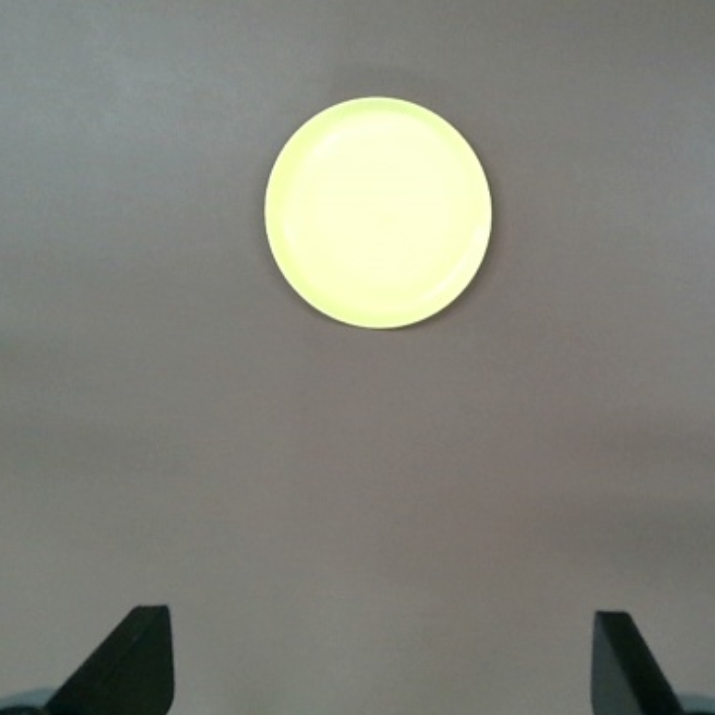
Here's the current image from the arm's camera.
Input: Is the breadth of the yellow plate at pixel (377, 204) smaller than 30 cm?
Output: Yes.
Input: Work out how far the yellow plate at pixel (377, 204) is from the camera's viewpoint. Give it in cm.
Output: 59.6 cm.
